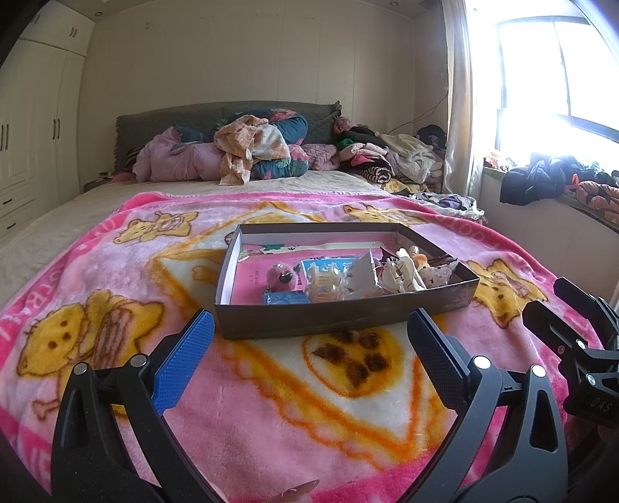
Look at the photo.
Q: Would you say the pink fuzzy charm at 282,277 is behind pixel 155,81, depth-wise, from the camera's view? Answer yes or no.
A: No
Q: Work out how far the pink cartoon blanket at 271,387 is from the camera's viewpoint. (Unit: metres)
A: 0.160 m
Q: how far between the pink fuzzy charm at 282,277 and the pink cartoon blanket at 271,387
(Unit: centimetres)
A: 12.5 cm
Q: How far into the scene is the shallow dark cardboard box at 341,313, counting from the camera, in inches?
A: 8.3 in
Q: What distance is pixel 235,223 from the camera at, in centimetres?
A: 50.6 cm
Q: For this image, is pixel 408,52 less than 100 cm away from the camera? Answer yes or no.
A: No
